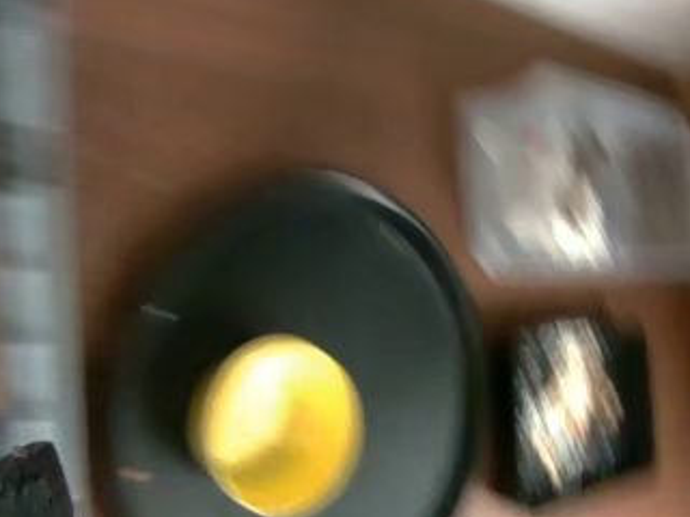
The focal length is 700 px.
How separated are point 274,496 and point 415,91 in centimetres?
39.5

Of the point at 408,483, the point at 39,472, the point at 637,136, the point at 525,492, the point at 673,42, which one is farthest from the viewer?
the point at 673,42

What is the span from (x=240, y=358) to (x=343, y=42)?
0.300 metres

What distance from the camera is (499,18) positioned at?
784mm

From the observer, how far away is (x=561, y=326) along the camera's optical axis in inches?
30.58

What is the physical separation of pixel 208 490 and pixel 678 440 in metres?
0.708

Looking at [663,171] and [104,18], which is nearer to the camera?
[104,18]

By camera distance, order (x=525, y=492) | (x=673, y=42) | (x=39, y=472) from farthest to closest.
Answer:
(x=673, y=42), (x=525, y=492), (x=39, y=472)

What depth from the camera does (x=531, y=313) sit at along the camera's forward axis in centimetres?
76.6

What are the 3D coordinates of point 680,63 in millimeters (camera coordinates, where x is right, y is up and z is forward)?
(523, 304, 1033)

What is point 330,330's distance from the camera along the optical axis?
59.4 cm

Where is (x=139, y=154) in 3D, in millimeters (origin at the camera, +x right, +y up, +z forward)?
(-144, 75, 510)

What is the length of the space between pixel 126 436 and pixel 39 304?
131 millimetres

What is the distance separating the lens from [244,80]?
1.864 ft

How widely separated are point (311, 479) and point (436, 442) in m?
0.166

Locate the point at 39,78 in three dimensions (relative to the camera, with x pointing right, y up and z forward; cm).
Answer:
(-15.7, 9.4, 37.6)

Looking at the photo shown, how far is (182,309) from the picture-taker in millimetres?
515

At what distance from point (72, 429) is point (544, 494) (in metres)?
0.481

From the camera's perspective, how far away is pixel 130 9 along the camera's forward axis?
0.515 meters

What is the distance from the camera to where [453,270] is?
0.678m

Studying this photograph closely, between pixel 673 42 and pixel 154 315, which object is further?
pixel 673 42

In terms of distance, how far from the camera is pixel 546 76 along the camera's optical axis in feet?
2.728

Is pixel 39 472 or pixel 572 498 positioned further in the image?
pixel 572 498
